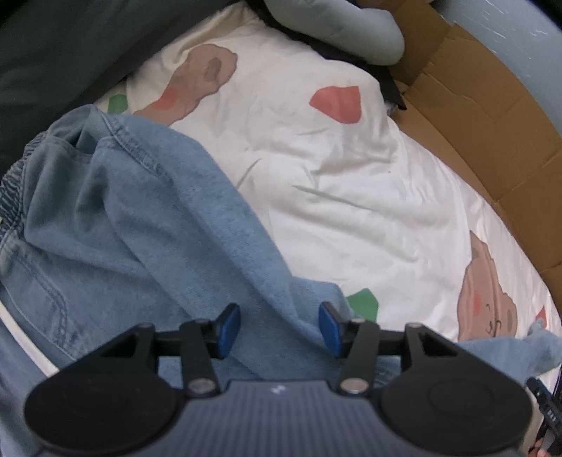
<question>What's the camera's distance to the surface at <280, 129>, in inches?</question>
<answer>Somewhere near 9in.</answer>
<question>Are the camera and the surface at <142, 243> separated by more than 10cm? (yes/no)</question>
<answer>Yes.</answer>
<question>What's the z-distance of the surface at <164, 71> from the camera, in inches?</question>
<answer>About 9in.</answer>
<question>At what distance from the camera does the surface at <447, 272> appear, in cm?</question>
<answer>Its depth is about 25cm.</answer>
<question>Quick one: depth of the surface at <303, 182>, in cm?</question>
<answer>I'd say 23cm.</answer>
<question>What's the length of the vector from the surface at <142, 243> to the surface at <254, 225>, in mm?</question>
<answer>That's roughly 80mm.</answer>
